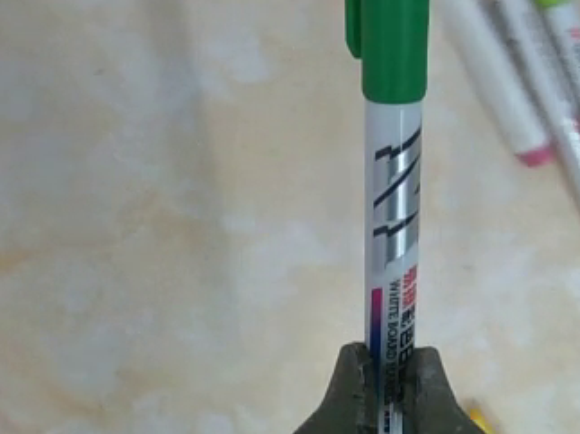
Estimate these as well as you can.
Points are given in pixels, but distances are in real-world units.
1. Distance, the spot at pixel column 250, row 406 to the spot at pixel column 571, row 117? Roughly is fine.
about 149mm
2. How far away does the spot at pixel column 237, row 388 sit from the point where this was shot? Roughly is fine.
about 251mm
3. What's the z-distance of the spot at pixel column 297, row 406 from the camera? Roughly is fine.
about 252mm
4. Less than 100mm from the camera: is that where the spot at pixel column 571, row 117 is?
no
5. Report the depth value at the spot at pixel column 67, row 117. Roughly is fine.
about 234mm
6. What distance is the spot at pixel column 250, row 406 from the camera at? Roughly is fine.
about 252mm
